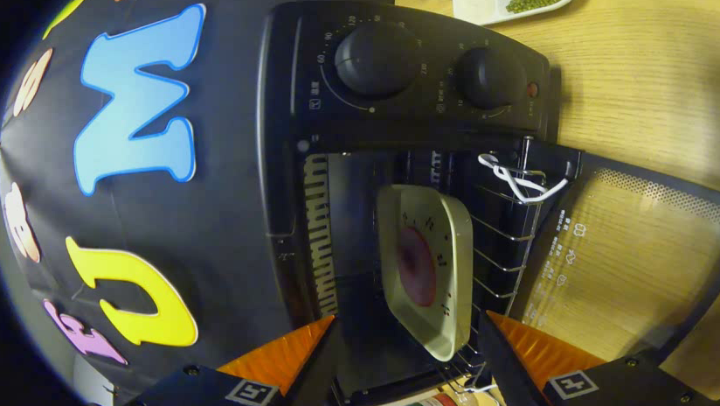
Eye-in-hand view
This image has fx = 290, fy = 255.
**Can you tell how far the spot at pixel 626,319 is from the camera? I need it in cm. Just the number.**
10.1

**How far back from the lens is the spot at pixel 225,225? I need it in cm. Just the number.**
42.4

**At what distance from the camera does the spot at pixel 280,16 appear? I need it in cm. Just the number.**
9.5

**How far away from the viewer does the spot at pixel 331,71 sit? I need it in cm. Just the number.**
11.3

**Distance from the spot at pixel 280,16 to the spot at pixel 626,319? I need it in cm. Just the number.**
27.4

